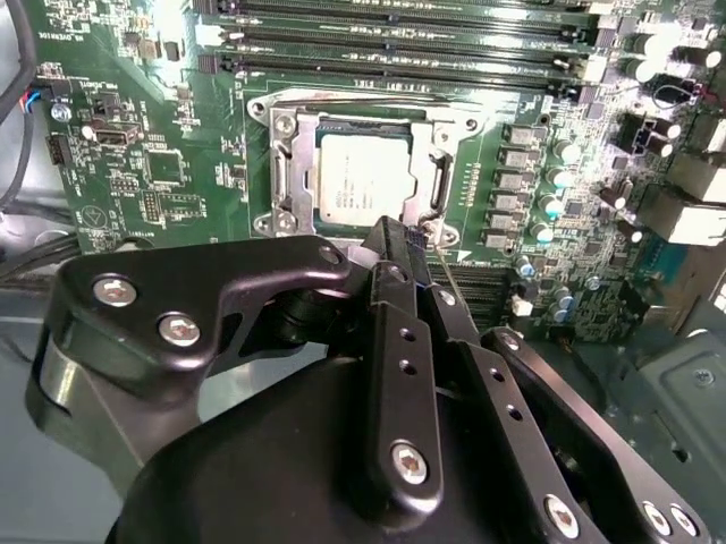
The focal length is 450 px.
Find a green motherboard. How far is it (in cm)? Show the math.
Pixel: (212, 121)
Endpoints: (60, 170), (667, 170)
Size in pixels = 667 - 60 = 607 px
Actual size: about 28.8 cm
Distance from the camera = focal length * actual size / size in pixels = 450 * 28.8 / 607 = 21.4 cm
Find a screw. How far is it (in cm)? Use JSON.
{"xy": [410, 464], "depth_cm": 6.4}
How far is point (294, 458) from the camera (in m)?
0.065
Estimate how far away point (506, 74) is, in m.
0.187
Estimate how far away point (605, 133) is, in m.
0.201
